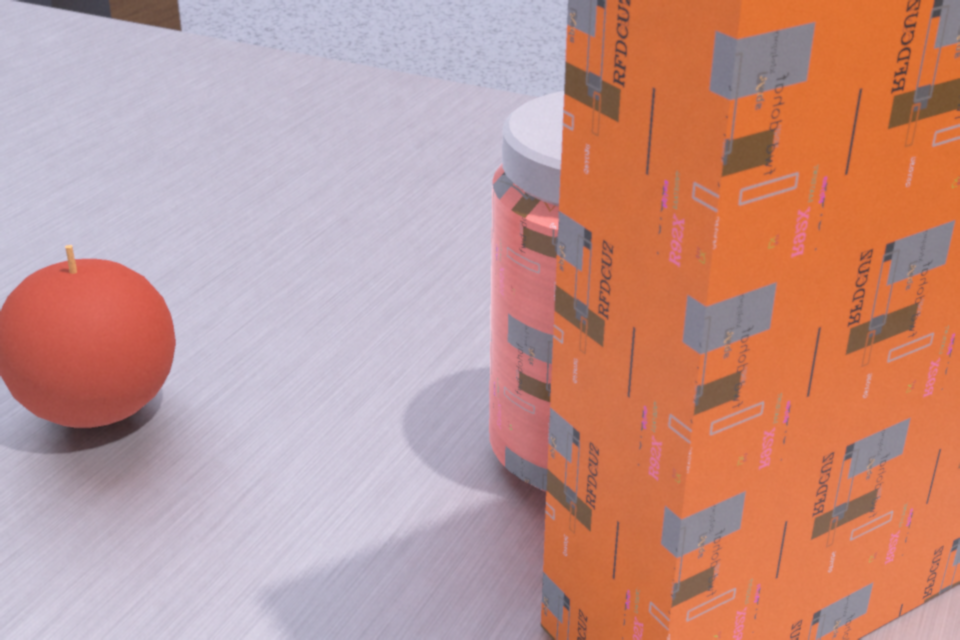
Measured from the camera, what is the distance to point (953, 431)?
347mm

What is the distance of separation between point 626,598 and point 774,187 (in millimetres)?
123

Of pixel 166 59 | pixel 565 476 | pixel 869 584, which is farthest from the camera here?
pixel 166 59

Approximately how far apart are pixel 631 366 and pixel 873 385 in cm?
6.6

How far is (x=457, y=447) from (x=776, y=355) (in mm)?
187

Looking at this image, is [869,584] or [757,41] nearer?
[757,41]

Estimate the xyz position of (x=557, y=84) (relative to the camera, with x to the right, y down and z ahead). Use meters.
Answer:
(0.181, -0.551, 2.928)

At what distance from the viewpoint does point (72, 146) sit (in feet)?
2.239

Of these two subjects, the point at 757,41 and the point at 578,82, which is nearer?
the point at 757,41

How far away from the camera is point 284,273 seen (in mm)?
562

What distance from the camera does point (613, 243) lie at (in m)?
0.288

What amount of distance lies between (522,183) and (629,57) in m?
0.116

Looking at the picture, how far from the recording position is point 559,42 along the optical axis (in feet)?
10.451

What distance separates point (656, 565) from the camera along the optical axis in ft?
1.017

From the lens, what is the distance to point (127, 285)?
1.454 ft

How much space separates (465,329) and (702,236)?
0.269 meters

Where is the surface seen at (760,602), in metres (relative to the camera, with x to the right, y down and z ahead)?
(0.074, 0.075, 0.332)

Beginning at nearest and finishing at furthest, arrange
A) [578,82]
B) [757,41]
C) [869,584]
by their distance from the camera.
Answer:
1. [757,41]
2. [578,82]
3. [869,584]

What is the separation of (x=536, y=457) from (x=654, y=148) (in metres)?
0.174

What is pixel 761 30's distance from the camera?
0.237 metres

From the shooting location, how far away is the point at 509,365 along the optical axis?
0.410 m

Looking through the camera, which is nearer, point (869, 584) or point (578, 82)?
point (578, 82)

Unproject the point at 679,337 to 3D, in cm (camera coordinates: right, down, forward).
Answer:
(4.4, 0.4, 27.6)
